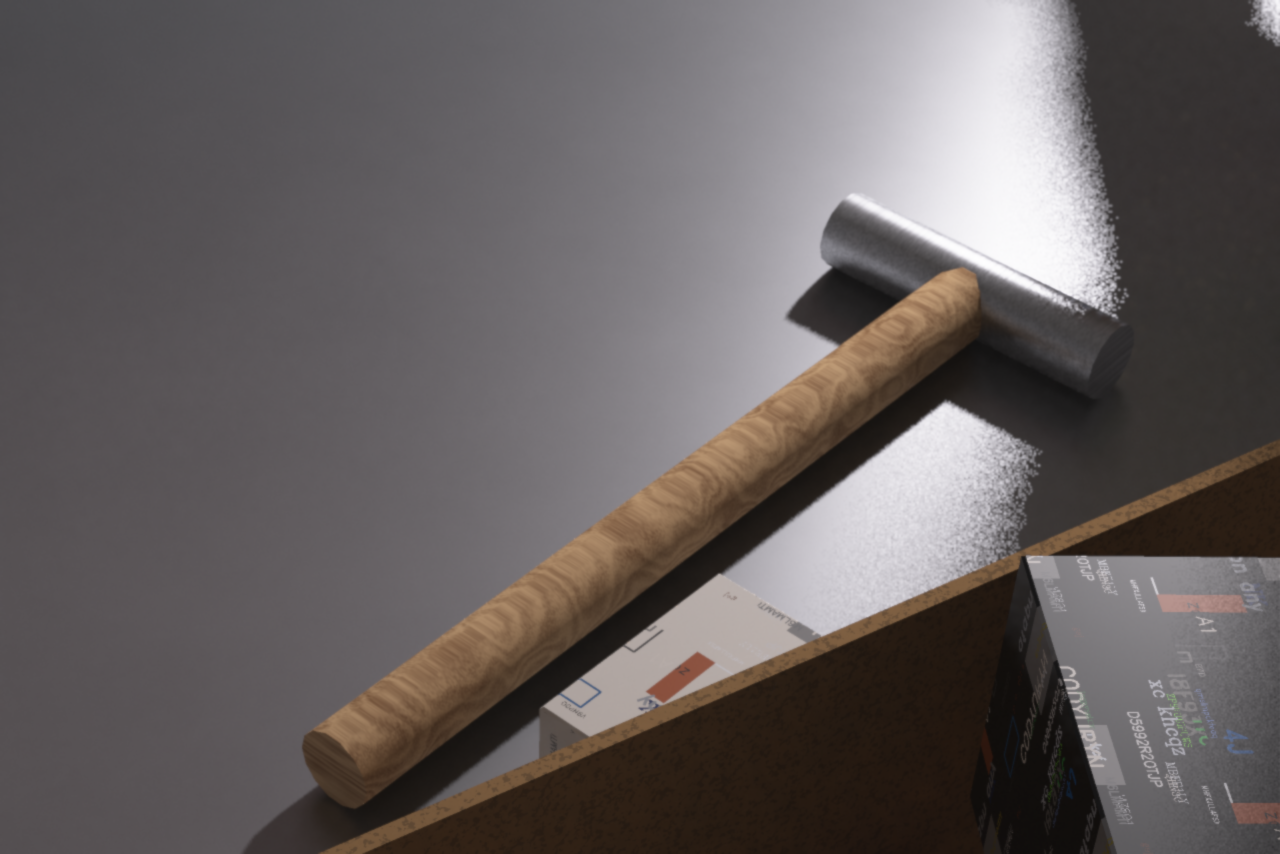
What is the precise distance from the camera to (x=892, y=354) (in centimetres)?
92.5

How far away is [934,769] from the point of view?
2.395 ft

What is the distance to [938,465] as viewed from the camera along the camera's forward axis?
3.015 ft

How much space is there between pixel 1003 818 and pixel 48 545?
13.42 inches

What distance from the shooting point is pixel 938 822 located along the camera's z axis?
0.74 metres

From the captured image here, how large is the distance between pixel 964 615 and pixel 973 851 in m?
0.09

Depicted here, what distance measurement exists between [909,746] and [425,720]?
147 mm

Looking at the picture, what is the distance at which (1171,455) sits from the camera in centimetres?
92.7

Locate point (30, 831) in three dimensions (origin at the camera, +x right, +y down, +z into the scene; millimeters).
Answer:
(-166, 110, 785)

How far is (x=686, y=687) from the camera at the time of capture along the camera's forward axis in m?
0.79

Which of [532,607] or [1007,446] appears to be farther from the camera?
[1007,446]

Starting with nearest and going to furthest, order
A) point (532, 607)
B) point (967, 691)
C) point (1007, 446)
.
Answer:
point (967, 691)
point (532, 607)
point (1007, 446)

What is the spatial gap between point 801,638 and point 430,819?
0.20 metres

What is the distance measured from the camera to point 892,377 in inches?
36.35

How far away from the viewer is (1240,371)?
37.89 inches

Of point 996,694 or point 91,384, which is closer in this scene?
point 996,694

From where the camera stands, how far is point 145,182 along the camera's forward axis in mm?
1028

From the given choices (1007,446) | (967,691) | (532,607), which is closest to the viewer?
(967,691)

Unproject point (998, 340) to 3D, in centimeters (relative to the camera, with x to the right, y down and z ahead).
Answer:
(11.8, -2.9, 95.3)

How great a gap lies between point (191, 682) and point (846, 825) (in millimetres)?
213

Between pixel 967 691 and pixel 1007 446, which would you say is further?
pixel 1007 446

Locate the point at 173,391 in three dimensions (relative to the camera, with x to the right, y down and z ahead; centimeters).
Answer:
(-15.1, -1.2, 93.6)

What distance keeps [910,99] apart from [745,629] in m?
0.34
